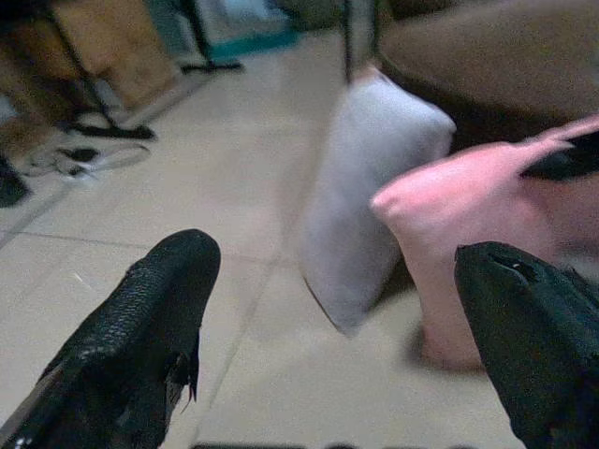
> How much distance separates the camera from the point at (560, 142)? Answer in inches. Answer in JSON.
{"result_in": 13.9}
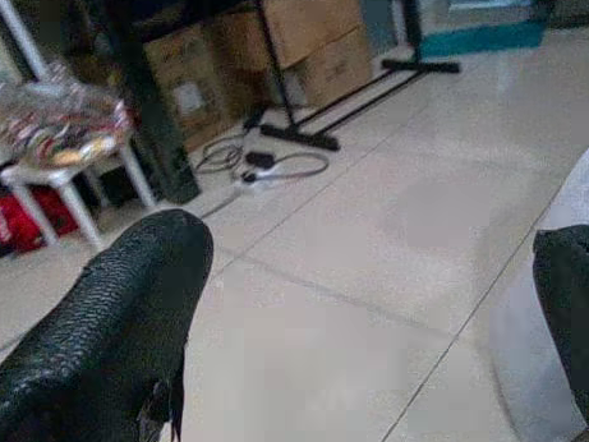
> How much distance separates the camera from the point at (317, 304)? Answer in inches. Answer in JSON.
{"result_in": 40.0}
